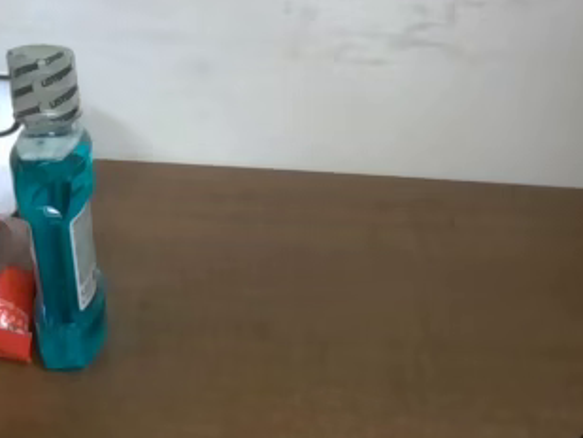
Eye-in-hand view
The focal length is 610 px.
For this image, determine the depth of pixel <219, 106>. 24.0in
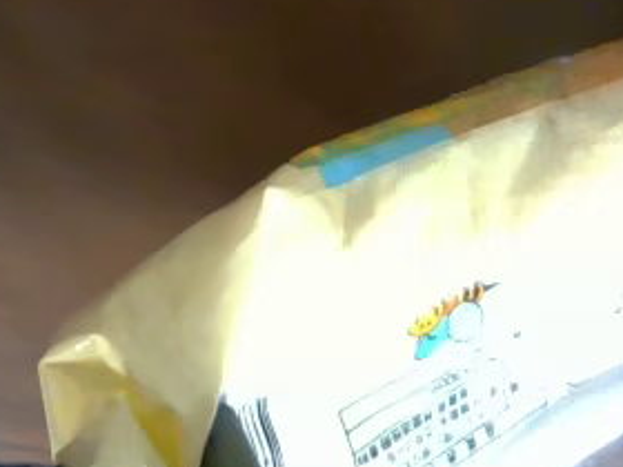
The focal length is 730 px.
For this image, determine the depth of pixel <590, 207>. 7.1in
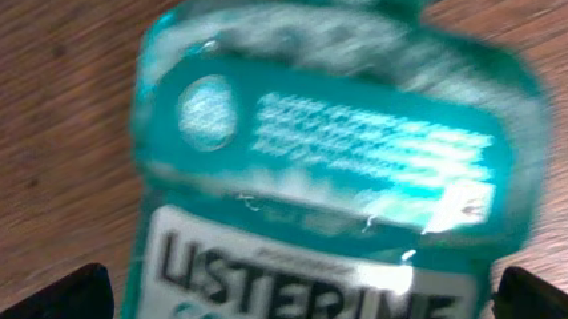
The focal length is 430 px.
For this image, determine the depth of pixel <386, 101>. 2.6in
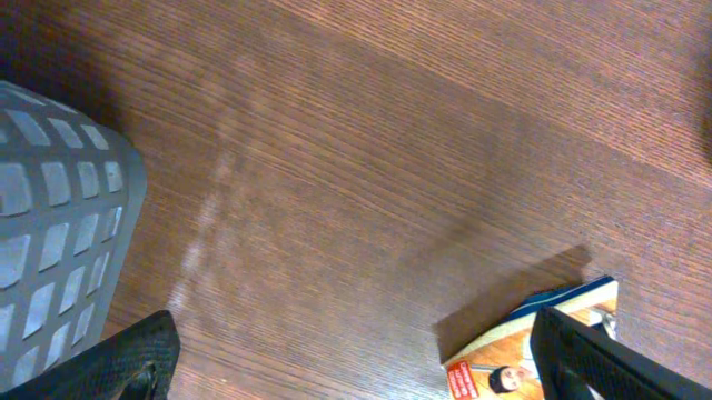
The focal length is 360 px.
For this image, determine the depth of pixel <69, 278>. 7.9in
